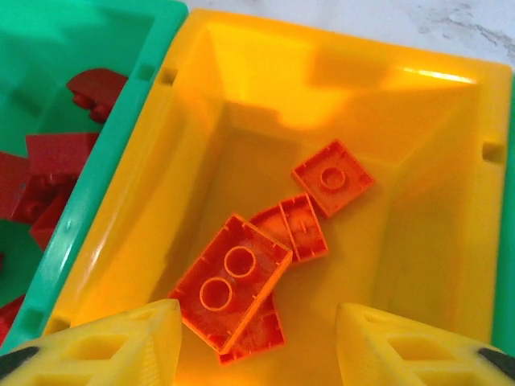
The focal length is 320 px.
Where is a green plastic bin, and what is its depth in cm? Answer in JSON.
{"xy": [52, 39], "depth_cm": 15.9}
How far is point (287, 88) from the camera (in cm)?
13.9
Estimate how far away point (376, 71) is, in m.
0.12
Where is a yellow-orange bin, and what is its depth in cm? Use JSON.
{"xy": [251, 94], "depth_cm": 15.2}
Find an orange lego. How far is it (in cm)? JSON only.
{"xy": [333, 177], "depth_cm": 16.7}
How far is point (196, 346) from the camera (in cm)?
15.7
